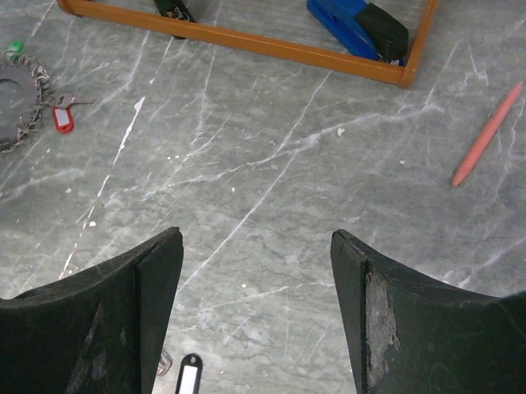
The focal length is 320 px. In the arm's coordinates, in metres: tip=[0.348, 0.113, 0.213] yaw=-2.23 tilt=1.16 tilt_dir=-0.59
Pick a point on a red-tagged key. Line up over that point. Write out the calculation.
Red-tagged key: pixel (62, 118)
Spot straight below the gripper: (296, 262)
Gap right in the picture: about -0.313 m
Gap up in the picture: about 0.192 m
Picture right, in the arm's axes = (cos(yaw), sin(yaw)) = (cos(-2.23), sin(-2.23)) = (-0.612, -0.790)
Picture up, in the arm's axes = (-sin(yaw), cos(yaw)) = (0.790, -0.612)
Move = gap right * picture right + gap up * picture up = -0.313 * (-0.612, -0.790) + 0.192 * (0.790, -0.612) = (0.343, 0.130) m
Target = tip + move = (0.348, 0.113) + (0.343, 0.130) = (0.691, 0.243) m
Distance to move = sqrt(0.343^2 + 0.130^2) = 0.367 m
Lined up to begin with (within 0.02 m)? 0.367 >= 0.02, so no
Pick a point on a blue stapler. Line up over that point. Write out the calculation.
Blue stapler: pixel (371, 34)
Spot straight below the gripper: (296, 262)
Gap right in the picture: about 0.089 m
Gap up in the picture: about 0.236 m
Picture right, in the arm's axes = (cos(yaw), sin(yaw)) = (cos(-2.23), sin(-2.23)) = (-0.612, -0.790)
Picture up, in the arm's axes = (-sin(yaw), cos(yaw)) = (0.790, -0.612)
Move = gap right * picture right + gap up * picture up = 0.089 * (-0.612, -0.790) + 0.236 * (0.790, -0.612) = (0.132, -0.215) m
Target = tip + move = (0.348, 0.113) + (0.132, -0.215) = (0.480, -0.102) m
Distance to move = sqrt(0.132^2 + (-0.215)^2) = 0.252 m
Lined up to begin with (within 0.02 m)? 0.252 >= 0.02, so no
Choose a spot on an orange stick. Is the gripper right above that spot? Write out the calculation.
Orange stick: pixel (491, 126)
Spot straight below the gripper: (296, 262)
Gap right in the picture: about 0.214 m
Gap up in the picture: about 0.140 m
Picture right, in the arm's axes = (cos(yaw), sin(yaw)) = (cos(-2.23), sin(-2.23)) = (-0.612, -0.790)
Picture up, in the arm's axes = (-sin(yaw), cos(yaw)) = (0.790, -0.612)
Move = gap right * picture right + gap up * picture up = 0.214 * (-0.612, -0.790) + 0.140 * (0.790, -0.612) = (-0.020, -0.255) m
Target = tip + move = (0.348, 0.113) + (-0.020, -0.255) = (0.328, -0.142) m
Distance to move = sqrt((-0.020)^2 + (-0.255)^2) = 0.256 m
Lined up (within 0.02 m)? 0.256 >= 0.02, so no
